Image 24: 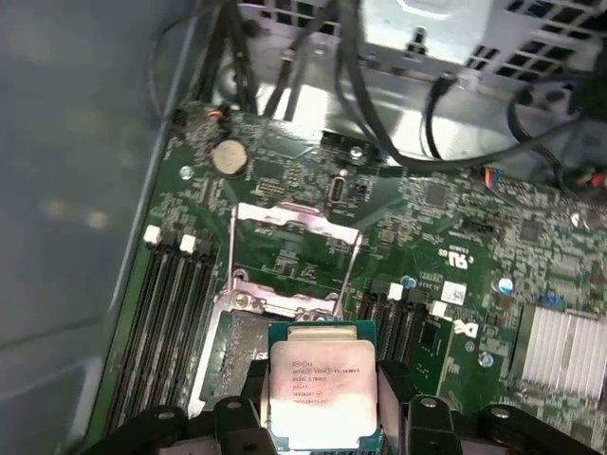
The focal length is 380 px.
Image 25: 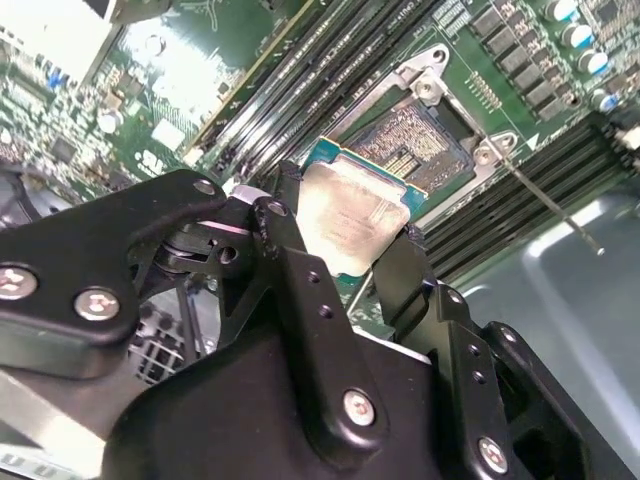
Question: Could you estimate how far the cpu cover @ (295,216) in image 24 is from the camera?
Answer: 8.6 inches

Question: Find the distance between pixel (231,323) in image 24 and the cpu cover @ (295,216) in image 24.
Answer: 2.8 inches

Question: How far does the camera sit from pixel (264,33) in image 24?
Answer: 9.7 inches

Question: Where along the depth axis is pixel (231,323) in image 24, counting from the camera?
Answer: 8.4 inches

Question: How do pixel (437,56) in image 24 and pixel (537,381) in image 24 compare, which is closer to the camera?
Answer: pixel (437,56) in image 24

